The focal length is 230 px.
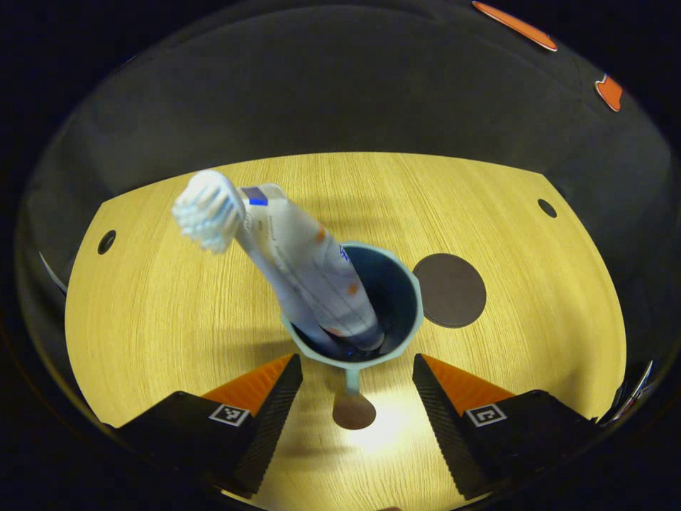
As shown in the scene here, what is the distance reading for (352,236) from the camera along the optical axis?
0.279m

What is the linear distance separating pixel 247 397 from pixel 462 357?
218mm

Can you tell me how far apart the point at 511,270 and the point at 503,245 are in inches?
1.81

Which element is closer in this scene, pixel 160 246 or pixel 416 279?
pixel 416 279

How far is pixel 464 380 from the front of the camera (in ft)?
0.301

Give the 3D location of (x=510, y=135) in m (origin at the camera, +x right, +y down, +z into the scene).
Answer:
(0.331, -0.274, 0.293)

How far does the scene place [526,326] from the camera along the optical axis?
21.3cm

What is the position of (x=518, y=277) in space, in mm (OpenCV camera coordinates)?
(254, 34, 252)

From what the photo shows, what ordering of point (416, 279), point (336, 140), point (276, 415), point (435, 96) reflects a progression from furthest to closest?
point (336, 140)
point (435, 96)
point (416, 279)
point (276, 415)

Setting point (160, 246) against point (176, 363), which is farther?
point (160, 246)

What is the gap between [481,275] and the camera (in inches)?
10.00

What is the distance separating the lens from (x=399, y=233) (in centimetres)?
28.3

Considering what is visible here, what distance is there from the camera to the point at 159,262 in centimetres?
25.0

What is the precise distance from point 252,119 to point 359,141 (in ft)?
0.589

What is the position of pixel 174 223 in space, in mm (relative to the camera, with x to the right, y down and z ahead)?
(-264, -57, 285)

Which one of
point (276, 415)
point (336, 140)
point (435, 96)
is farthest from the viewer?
point (336, 140)

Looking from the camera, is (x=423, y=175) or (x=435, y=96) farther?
(x=423, y=175)

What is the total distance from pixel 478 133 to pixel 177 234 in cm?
54.5

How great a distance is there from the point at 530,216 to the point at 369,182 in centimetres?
32.7

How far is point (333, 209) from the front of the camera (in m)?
0.302

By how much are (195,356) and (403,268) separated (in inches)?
9.56

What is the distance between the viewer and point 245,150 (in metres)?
0.322

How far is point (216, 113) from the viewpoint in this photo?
0.232m
